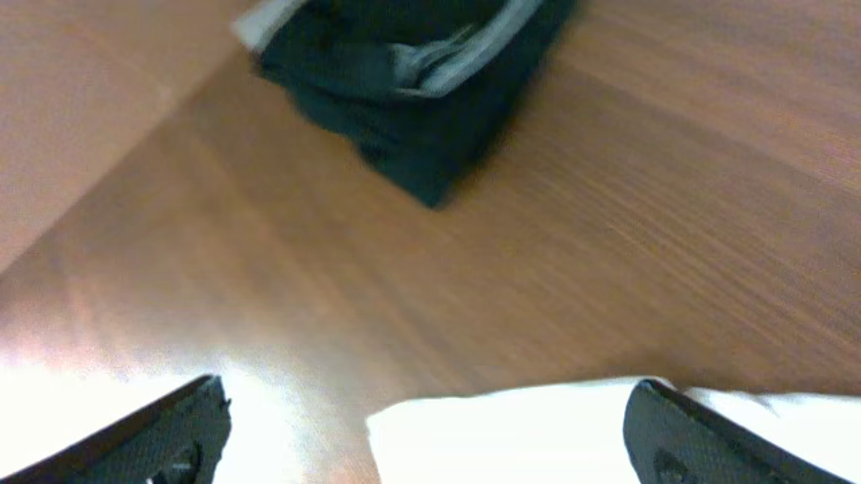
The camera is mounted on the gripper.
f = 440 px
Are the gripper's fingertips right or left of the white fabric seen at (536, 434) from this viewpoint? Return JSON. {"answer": "left"}
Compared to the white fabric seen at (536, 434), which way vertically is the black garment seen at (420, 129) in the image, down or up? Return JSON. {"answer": "up"}
